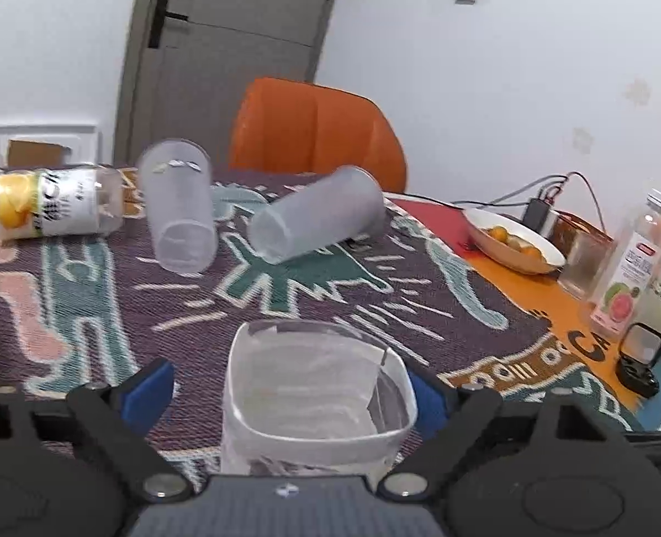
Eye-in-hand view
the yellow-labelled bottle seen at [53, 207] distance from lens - 29.4 centimetres
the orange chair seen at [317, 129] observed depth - 95.6 centimetres
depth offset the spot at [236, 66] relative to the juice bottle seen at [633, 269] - 114.3 centimetres
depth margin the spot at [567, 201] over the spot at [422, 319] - 49.7 centimetres
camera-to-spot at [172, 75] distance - 148.3 centimetres
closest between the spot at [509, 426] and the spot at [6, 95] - the spot at [509, 426]
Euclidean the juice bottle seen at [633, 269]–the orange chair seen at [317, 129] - 75.0 centimetres
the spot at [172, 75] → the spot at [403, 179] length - 111.4 centimetres
